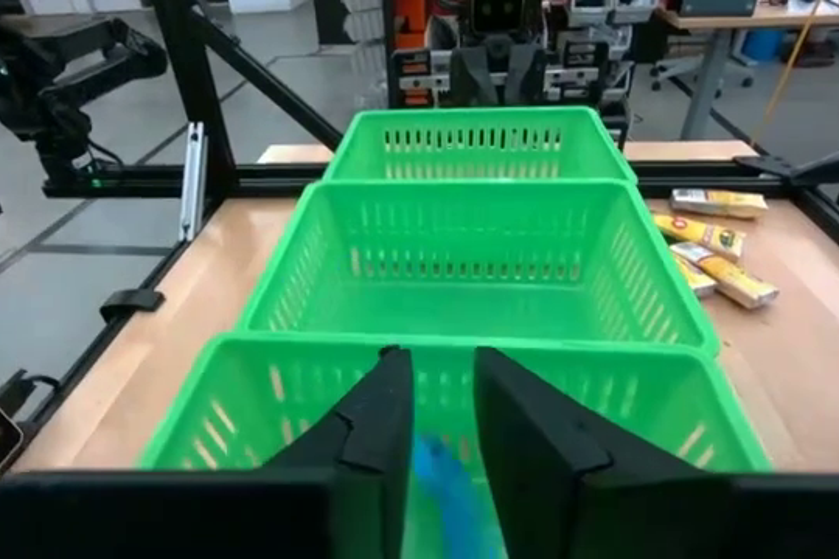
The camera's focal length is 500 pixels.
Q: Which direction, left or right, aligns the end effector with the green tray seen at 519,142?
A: right
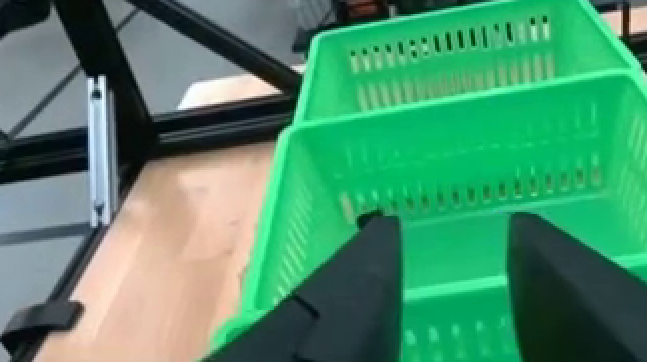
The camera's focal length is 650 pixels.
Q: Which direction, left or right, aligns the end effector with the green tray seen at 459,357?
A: right
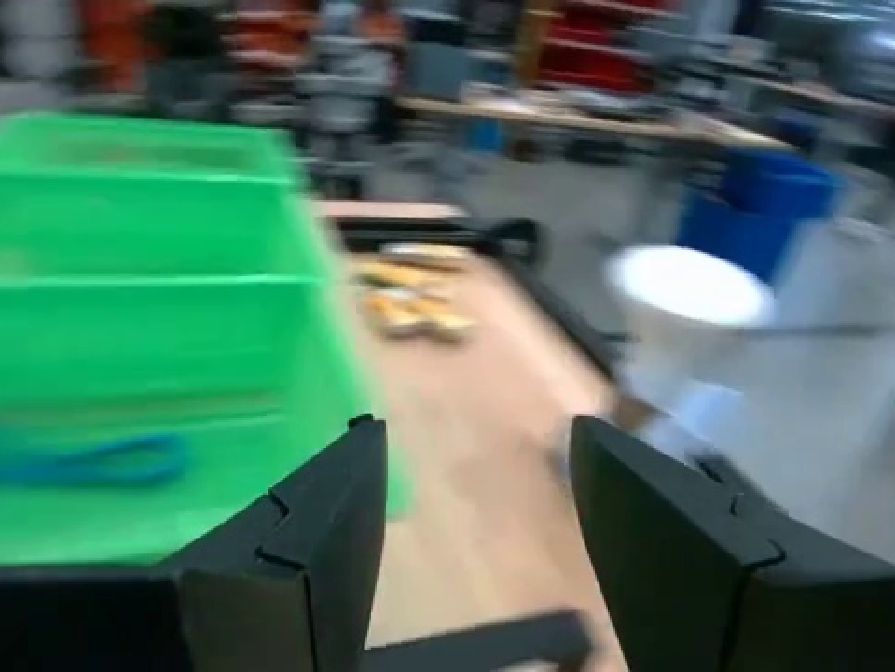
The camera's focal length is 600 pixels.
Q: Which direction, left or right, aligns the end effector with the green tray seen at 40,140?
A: left
